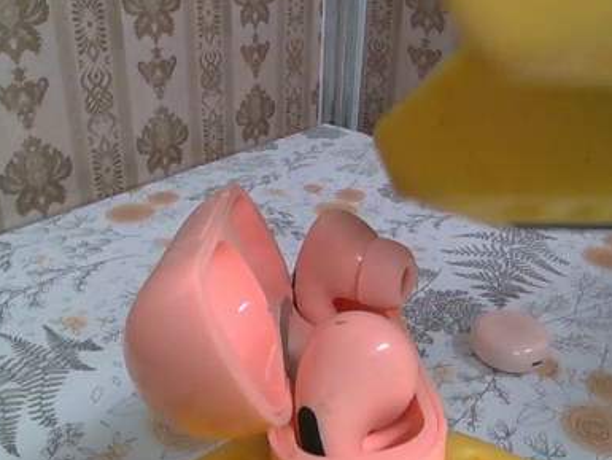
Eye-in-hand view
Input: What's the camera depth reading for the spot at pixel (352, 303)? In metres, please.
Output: About 0.09 meters.
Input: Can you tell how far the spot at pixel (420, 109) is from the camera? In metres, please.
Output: About 0.08 meters.
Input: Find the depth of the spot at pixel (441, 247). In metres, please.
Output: About 0.51 meters.
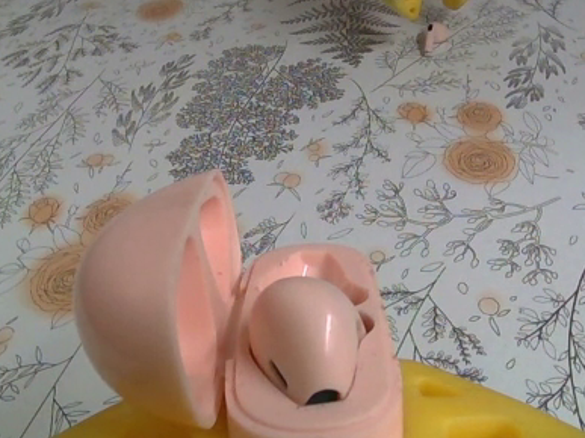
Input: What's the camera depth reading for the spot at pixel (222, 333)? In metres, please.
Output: About 0.08 meters.
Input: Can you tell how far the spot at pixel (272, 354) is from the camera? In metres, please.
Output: About 0.07 meters.
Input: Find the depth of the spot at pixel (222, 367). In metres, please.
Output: About 0.07 meters.
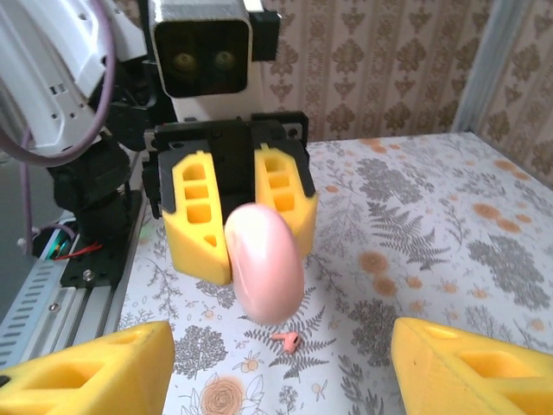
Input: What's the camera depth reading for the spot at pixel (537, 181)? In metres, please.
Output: About 0.62 meters.
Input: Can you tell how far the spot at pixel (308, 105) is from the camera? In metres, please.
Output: About 0.76 meters.
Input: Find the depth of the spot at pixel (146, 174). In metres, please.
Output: About 0.20 meters.
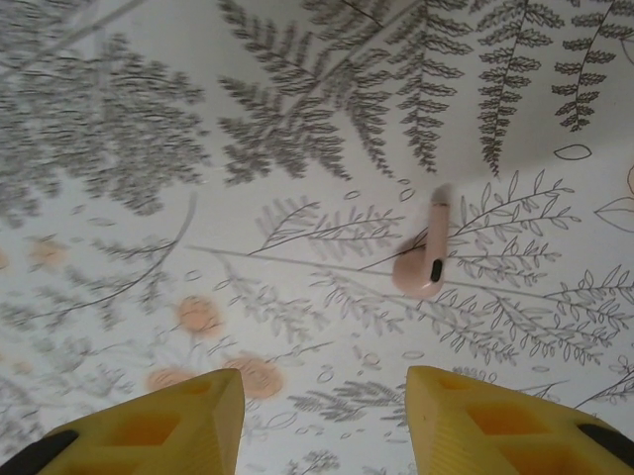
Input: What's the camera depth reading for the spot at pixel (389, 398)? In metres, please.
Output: About 0.17 meters.
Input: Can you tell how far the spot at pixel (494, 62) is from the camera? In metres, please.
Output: About 0.10 meters.
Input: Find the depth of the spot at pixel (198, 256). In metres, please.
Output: About 0.15 meters.
